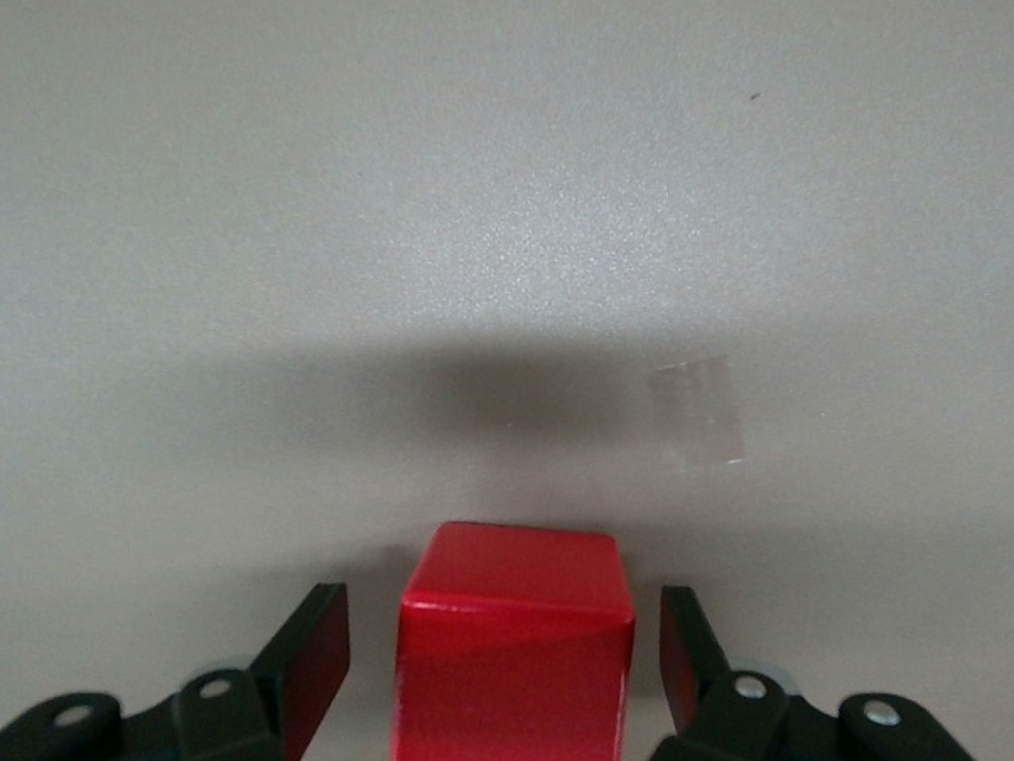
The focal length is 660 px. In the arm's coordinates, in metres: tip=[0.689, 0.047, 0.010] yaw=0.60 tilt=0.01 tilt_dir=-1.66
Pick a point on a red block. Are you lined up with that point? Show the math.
Red block: pixel (517, 636)
Where the gripper would land: (504, 610)
Gap right in the picture ≈ 0.006 m
Gap up in the picture ≈ 0.008 m (as if seen from straight overhead; perspective puts the point's pixel below the landing spot)
Picture right, in the arm's axes = (cos(yaw), sin(yaw)) = (cos(0.60), sin(0.60)) = (0.825, 0.565)
Picture up, in the arm's axes = (-sin(yaw), cos(yaw)) = (-0.565, 0.825)
Move = gap right · picture right + gap up · picture up = 0.006 · (0.825, 0.565) + 0.008 · (-0.565, 0.825) = (0.000, 0.010) m
Target = tip + move = (0.689, 0.047) + (0.000, 0.010) = (0.689, 0.057) m
Length of the move = √(0.000² + 0.010²) = 0.010 m
Lined up (within 0.02 m)? 0.010 < 0.02, so yes
